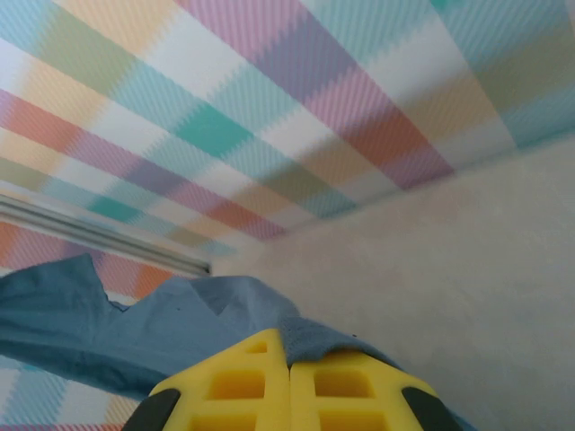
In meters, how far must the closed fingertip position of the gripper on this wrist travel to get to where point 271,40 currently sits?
0.353

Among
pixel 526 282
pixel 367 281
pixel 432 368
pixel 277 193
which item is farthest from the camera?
pixel 277 193

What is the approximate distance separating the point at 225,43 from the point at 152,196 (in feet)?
1.233

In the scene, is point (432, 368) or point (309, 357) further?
point (432, 368)

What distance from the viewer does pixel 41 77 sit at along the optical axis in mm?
426

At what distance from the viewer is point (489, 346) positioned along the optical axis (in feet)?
1.397

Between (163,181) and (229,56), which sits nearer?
(229,56)

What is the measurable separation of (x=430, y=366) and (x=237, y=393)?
47.1 centimetres

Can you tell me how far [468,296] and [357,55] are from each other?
0.336 meters

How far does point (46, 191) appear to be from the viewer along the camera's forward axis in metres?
0.665

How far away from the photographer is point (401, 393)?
60 mm

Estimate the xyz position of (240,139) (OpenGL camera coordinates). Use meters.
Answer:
(-0.062, 0.112, -0.511)

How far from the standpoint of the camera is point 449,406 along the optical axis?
432 millimetres

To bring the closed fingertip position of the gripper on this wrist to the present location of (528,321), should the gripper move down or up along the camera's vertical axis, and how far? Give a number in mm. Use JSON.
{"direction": "down", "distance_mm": 87}

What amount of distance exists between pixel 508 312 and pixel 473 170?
0.688ft

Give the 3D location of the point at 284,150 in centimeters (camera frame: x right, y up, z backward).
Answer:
(0.2, 9.9, -52.7)

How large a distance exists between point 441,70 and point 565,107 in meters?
0.172

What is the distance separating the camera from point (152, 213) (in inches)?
28.63

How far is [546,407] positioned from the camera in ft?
1.212

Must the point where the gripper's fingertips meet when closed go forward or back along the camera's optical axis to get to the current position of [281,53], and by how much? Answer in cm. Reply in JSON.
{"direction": "forward", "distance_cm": 28.9}

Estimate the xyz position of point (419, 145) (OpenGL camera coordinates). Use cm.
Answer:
(19.3, 10.2, -50.0)

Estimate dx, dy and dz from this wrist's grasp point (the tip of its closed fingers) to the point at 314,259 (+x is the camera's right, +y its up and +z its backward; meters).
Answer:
(0.058, -0.047, -0.592)

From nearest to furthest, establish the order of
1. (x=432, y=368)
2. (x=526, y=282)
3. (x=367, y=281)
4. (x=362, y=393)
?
(x=362, y=393) → (x=526, y=282) → (x=432, y=368) → (x=367, y=281)

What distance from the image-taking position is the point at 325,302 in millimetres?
627

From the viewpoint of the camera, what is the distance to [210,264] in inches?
38.03

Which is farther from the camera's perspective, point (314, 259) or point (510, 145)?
point (314, 259)

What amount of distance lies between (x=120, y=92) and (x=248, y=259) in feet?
1.602
